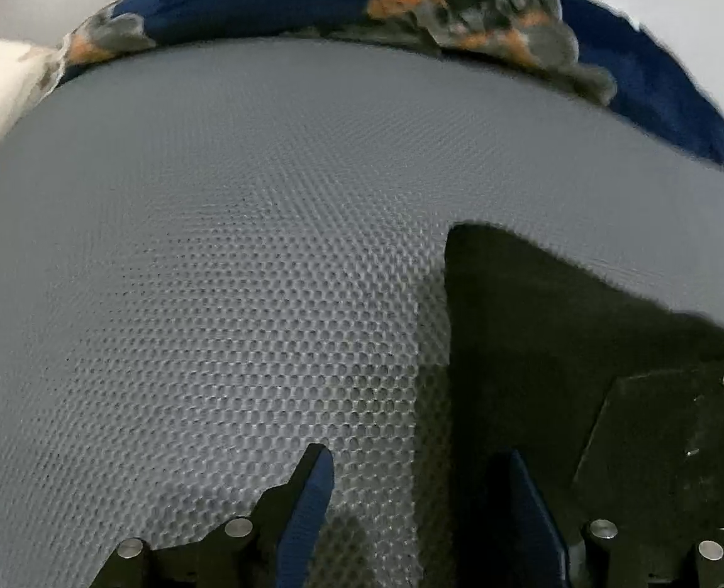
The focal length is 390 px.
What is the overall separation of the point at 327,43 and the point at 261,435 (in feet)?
1.275

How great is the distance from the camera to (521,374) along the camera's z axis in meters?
0.132

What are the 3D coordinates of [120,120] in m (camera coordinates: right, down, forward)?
(-0.212, -0.156, 0.265)

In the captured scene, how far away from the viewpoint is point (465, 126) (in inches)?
10.96

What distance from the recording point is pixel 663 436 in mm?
119

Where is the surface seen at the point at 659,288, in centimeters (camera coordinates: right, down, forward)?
(20.1, -1.1, 21.0)

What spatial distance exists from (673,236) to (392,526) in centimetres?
31.1

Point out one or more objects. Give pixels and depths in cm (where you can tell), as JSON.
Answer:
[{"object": "grey honeycomb mat", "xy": [197, 277], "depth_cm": 18.5}, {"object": "blue floral blanket", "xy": [353, 1]}, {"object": "black pants", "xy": [543, 328], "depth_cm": 14.1}]

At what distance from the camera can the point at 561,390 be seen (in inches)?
5.07

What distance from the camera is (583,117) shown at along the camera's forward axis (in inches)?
13.16

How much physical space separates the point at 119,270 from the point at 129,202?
55 mm

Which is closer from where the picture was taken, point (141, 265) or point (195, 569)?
point (195, 569)

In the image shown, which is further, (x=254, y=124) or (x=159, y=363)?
(x=254, y=124)

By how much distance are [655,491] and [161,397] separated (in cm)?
21.1

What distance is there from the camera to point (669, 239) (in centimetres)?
24.4

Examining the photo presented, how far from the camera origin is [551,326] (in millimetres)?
142

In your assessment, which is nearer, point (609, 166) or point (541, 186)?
point (541, 186)

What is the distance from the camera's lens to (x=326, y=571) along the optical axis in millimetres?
116
